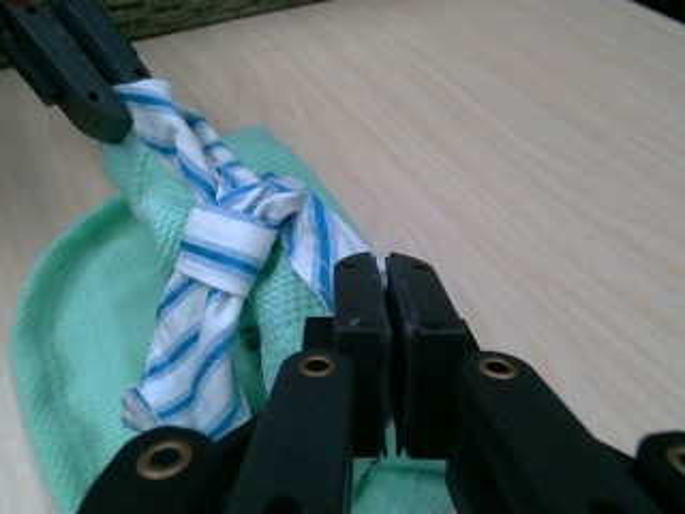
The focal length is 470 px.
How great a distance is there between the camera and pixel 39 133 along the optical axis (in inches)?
9.73

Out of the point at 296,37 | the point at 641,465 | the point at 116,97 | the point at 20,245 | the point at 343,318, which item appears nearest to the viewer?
the point at 641,465

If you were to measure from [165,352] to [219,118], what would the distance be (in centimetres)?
19.8

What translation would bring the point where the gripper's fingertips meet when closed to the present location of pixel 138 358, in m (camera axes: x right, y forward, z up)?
(-0.081, 0.054, -0.030)

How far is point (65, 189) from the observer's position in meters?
0.223

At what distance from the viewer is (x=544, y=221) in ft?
0.751

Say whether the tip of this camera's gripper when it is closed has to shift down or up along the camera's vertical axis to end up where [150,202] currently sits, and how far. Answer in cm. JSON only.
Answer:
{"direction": "up", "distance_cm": 2.1}

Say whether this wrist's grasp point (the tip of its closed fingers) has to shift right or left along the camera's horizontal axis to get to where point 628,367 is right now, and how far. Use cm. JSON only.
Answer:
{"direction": "right", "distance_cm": 10.5}

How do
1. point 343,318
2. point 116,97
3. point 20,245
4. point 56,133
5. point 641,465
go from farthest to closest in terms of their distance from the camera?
point 56,133
point 20,245
point 116,97
point 343,318
point 641,465

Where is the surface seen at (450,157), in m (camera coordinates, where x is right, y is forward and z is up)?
(0.059, 0.255, 0.054)

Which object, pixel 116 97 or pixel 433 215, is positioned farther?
pixel 433 215

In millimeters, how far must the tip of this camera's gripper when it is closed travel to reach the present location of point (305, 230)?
22

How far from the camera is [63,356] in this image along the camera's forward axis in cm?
16.8

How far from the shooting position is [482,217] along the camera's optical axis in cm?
22.8

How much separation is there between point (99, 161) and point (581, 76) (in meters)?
0.309

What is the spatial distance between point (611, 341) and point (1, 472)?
224 mm

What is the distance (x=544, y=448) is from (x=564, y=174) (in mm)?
232

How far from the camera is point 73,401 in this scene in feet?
0.519

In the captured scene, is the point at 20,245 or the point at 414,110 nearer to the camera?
the point at 20,245

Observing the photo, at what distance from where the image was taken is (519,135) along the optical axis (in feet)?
0.891

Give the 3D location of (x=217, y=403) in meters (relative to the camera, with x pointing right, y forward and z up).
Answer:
(-0.025, 0.094, -0.030)

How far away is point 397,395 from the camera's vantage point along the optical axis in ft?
0.252

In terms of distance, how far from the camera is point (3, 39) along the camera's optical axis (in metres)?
0.135

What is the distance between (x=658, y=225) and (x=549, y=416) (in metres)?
0.221

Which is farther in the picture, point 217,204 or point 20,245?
point 20,245

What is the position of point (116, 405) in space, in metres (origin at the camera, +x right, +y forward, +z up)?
(-0.076, 0.155, -0.050)

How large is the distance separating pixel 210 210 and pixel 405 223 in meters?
0.135
